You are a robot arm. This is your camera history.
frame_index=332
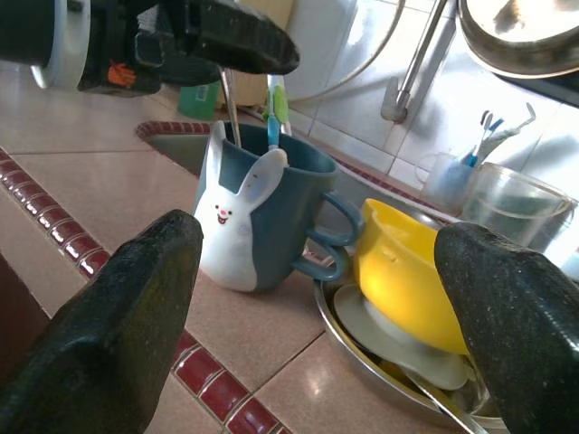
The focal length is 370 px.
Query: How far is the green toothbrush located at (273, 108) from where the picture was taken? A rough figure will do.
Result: 256 millimetres
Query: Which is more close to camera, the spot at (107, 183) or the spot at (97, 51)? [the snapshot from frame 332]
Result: the spot at (97, 51)
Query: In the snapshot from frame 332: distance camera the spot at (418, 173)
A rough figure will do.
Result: 660 millimetres
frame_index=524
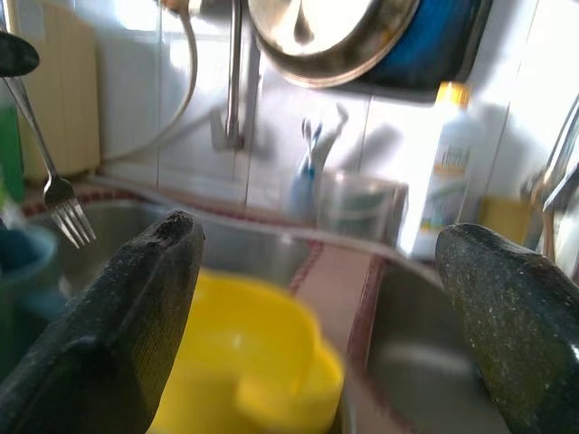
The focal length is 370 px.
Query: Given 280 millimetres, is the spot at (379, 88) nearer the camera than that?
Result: no
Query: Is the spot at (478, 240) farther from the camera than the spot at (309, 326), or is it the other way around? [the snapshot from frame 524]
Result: the spot at (309, 326)
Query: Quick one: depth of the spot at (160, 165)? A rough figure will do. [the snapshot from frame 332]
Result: 385 millimetres
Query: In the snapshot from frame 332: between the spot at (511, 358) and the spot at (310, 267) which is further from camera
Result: the spot at (310, 267)
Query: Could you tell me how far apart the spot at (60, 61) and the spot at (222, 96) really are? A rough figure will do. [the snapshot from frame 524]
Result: 261 millimetres
